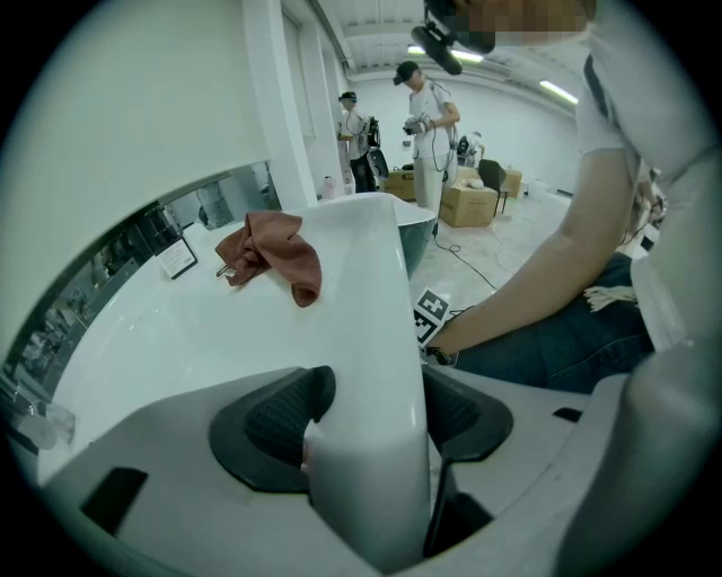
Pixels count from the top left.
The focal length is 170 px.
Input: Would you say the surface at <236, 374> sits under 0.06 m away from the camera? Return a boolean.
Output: False
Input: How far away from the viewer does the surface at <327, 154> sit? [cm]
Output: 158 cm.
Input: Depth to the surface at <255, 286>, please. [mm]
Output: 174 mm.
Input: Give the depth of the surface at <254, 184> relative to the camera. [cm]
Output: 104 cm.
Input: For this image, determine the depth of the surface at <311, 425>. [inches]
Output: 3 in.
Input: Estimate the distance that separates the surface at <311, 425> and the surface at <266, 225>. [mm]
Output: 211 mm.
